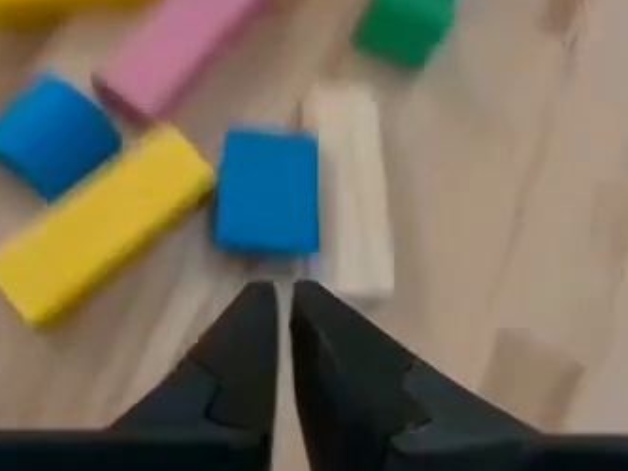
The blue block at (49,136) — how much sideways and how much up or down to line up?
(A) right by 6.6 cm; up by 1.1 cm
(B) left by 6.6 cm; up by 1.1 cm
B

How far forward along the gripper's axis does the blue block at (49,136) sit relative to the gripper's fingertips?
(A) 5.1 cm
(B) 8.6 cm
B

